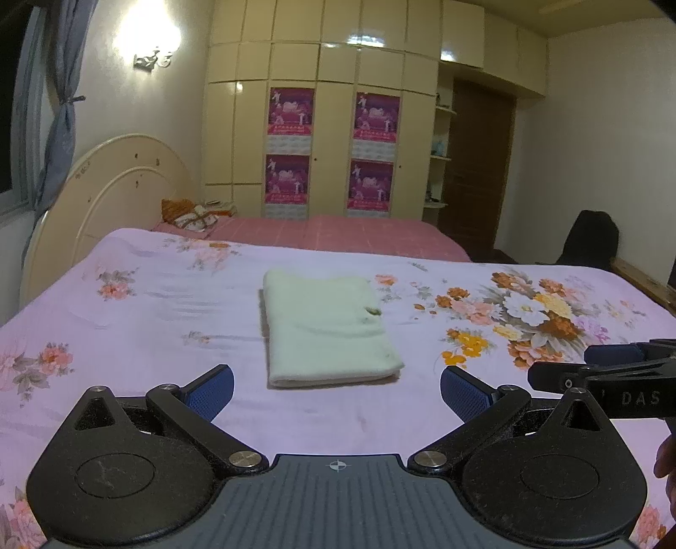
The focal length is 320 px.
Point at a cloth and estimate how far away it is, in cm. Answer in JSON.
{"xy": [327, 330], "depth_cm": 48.6}
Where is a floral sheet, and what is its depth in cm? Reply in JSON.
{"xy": [153, 309], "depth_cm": 47.7}
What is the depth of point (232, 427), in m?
0.318
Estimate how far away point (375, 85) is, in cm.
219.9
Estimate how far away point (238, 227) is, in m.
1.988
